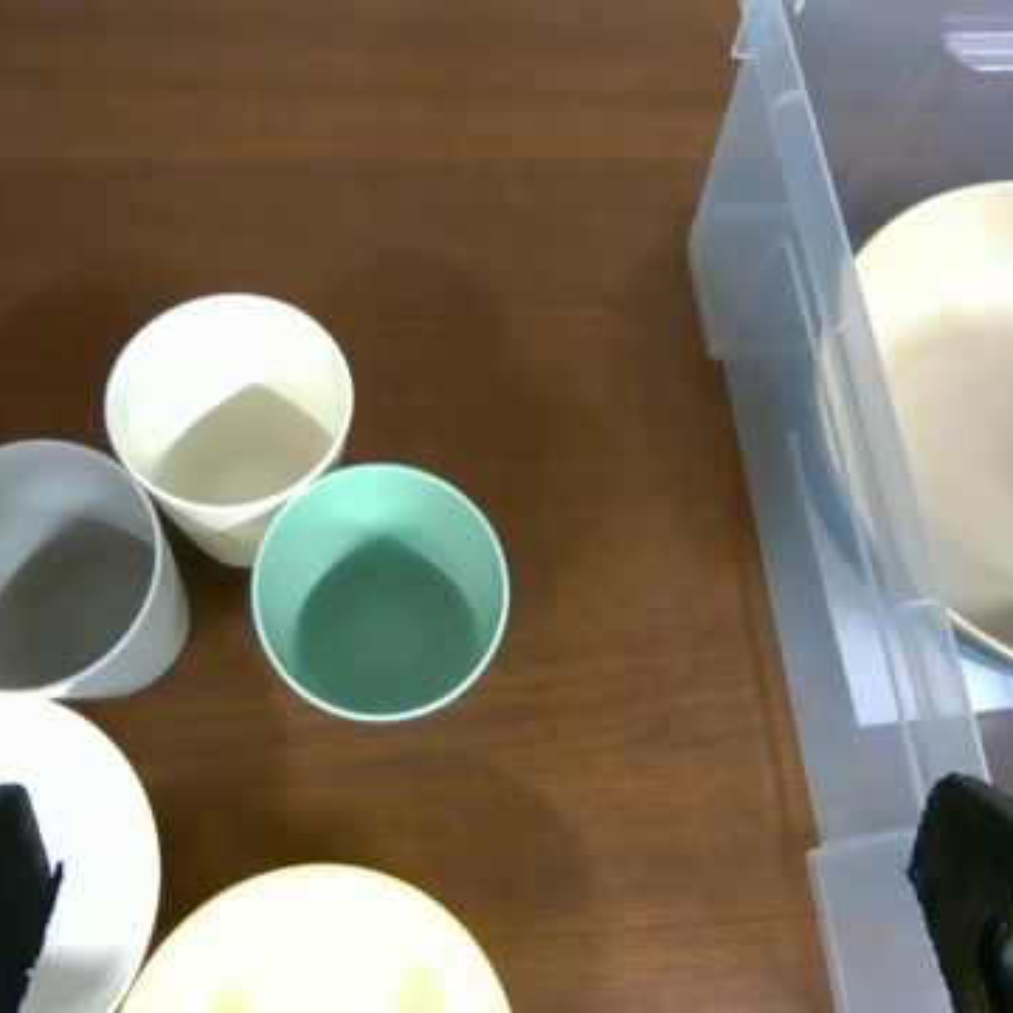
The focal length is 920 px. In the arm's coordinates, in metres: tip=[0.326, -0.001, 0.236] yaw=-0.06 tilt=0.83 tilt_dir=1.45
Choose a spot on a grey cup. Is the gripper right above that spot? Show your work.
Grey cup: pixel (35, 586)
Where the gripper would land: (439, 852)
Gap right in the picture ~ -0.148 m
Gap up in the picture ~ 0.087 m
Picture right, in the arm's axes = (cos(yaw), sin(yaw)) = (cos(-0.06), sin(-0.06)) = (0.998, -0.060)
Picture up, in the arm's axes = (-sin(yaw), cos(yaw)) = (0.060, 0.998)
Move = gap right * picture right + gap up * picture up = -0.148 * (0.998, -0.060) + 0.087 * (0.060, 0.998) = (-0.142, 0.096) m
Goal = tip + move = (0.326, -0.001) + (-0.142, 0.096) = (0.184, 0.095) m
Distance to move = sqrt((-0.142)**2 + 0.096**2) = 0.171 m
Lined up (within 0.02 m)? 0.171 >= 0.02, so no
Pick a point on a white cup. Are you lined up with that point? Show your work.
White cup: pixel (229, 381)
Where the gripper would land: (439, 852)
Gap right in the picture ~ -0.083 m
Gap up in the picture ~ 0.159 m
Picture right, in the arm's axes = (cos(yaw), sin(yaw)) = (cos(-0.06), sin(-0.06)) = (0.998, -0.060)
Picture up, in the arm's axes = (-sin(yaw), cos(yaw)) = (0.060, 0.998)
Move = gap right * picture right + gap up * picture up = -0.083 * (0.998, -0.060) + 0.159 * (0.060, 0.998) = (-0.073, 0.164) m
Goal = tip + move = (0.326, -0.001) + (-0.073, 0.164) = (0.253, 0.163) m
Distance to move = sqrt((-0.073)**2 + 0.164**2) = 0.180 m
Lined up (within 0.02 m)? 0.180 >= 0.02, so no
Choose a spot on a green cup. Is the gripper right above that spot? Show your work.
Green cup: pixel (381, 575)
Where the gripper would land: (439, 852)
Gap right in the picture ~ -0.026 m
Gap up in the picture ~ 0.099 m
Picture right, in the arm's axes = (cos(yaw), sin(yaw)) = (cos(-0.06), sin(-0.06)) = (0.998, -0.060)
Picture up, in the arm's axes = (-sin(yaw), cos(yaw)) = (0.060, 0.998)
Move = gap right * picture right + gap up * picture up = -0.026 * (0.998, -0.060) + 0.099 * (0.060, 0.998) = (-0.020, 0.100) m
Goal = tip + move = (0.326, -0.001) + (-0.020, 0.100) = (0.306, 0.099) m
Distance to move = sqrt((-0.020)**2 + 0.100**2) = 0.102 m
Lined up (within 0.02 m)? 0.102 >= 0.02, so no
